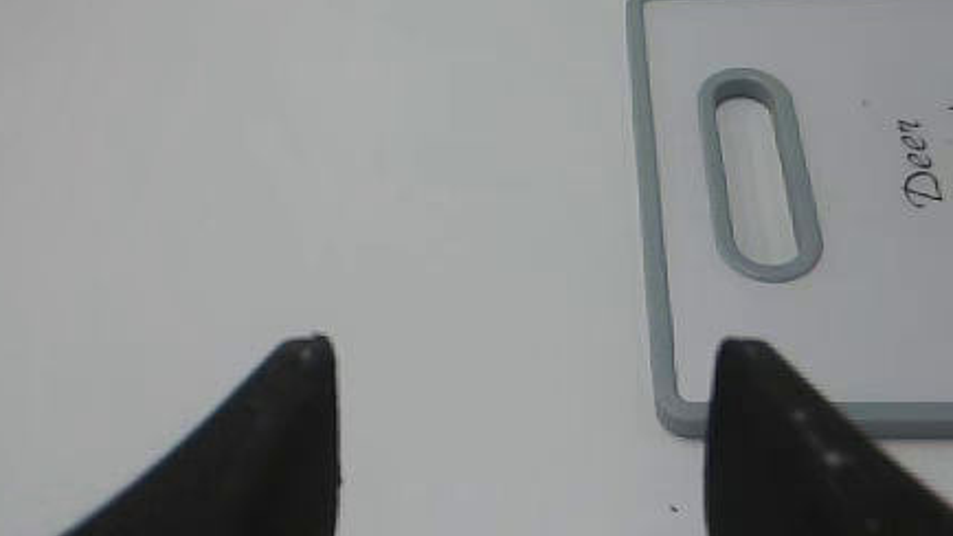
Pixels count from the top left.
Fingertips to the cutting board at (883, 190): how far? [inches]
Looks like 13.7 inches.

